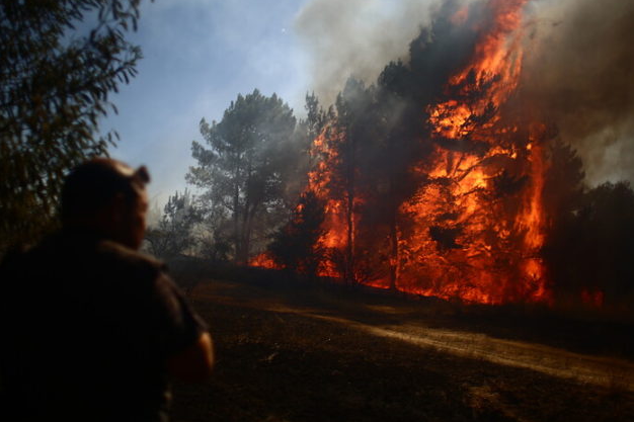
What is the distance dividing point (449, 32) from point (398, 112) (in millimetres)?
6403

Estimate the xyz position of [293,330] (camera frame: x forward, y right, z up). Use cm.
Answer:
(1251, -68, -340)

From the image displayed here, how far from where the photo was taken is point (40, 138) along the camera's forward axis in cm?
426

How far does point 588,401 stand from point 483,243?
69.2 ft

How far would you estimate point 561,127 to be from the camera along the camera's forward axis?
34248 millimetres

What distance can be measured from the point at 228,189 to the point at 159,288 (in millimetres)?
45001

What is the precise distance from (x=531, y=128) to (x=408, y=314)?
16817 millimetres

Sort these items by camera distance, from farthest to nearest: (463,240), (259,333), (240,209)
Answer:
1. (240,209)
2. (463,240)
3. (259,333)

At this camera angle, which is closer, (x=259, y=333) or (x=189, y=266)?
(x=259, y=333)

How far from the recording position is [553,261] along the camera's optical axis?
27.0 m

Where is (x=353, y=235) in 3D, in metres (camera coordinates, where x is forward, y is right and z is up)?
(31.58, 2.66, -1.75)

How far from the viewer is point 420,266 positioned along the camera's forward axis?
29.7 meters

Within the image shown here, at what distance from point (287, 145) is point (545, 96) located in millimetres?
23263

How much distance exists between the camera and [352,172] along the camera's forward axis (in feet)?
103

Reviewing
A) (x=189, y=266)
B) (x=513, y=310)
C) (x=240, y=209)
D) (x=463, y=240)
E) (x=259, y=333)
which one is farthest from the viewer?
(x=240, y=209)

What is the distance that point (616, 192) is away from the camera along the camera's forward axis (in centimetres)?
3503

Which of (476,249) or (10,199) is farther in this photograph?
(476,249)

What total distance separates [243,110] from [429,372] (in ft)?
127

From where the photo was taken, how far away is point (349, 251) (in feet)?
96.4

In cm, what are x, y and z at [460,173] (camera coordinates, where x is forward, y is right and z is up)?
(2880, 946, 249)

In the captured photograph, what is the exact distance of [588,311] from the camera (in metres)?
16.5

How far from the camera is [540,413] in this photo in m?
6.46

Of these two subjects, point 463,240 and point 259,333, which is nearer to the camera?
point 259,333
